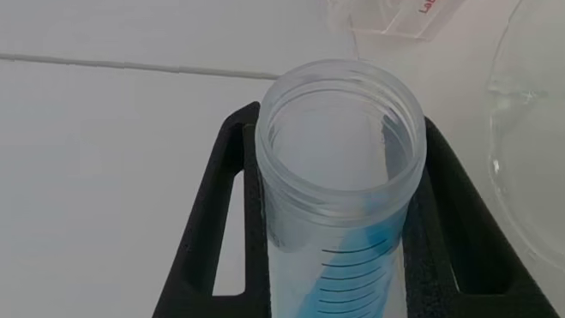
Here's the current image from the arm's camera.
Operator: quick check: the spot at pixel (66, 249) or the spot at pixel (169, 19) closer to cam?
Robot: The spot at pixel (66, 249), it seems.
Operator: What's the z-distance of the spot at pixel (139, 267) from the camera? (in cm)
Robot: 38.0 centimeters or so.
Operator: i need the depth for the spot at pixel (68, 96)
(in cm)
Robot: It's roughly 41.2 centimeters from the lens.
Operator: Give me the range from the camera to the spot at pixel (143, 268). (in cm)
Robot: I'd estimate 38.0 centimeters.
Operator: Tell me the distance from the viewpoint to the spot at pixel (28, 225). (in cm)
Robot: 37.1 centimeters.
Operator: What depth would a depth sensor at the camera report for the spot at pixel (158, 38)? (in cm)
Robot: I'd say 44.8 centimeters.
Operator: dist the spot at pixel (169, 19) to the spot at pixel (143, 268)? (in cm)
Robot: Close to 20.6 centimeters.
